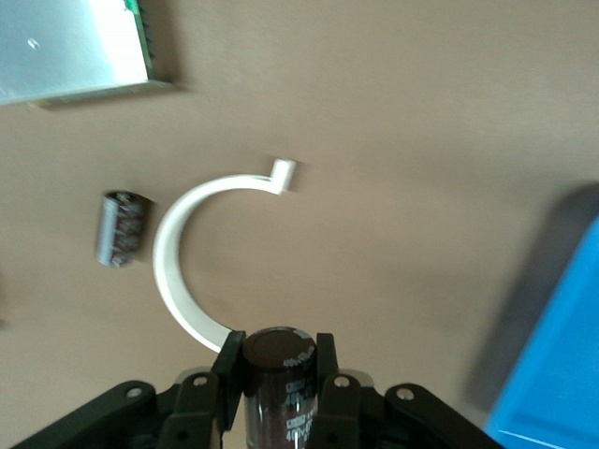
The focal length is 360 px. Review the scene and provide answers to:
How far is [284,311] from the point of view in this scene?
0.33m

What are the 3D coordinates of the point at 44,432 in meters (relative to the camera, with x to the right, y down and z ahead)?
(-0.068, 0.054, 0.095)

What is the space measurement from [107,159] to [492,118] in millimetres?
310

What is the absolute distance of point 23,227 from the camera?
0.35m

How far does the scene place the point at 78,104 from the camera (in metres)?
0.30

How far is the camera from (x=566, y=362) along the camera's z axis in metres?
0.30

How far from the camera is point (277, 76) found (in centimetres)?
27.0

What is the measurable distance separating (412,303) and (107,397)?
25.3 cm

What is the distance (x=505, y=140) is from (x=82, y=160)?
1.128 ft

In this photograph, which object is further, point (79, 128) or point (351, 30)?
point (79, 128)

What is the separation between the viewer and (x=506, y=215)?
276 millimetres

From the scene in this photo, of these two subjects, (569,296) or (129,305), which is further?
(129,305)

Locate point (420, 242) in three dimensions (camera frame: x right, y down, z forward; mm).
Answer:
(95, 12, 293)

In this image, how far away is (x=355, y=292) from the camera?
314mm

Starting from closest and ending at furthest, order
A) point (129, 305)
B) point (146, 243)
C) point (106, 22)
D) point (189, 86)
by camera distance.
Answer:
point (106, 22)
point (189, 86)
point (146, 243)
point (129, 305)

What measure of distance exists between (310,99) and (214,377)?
0.700 feet

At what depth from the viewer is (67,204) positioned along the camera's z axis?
331 mm
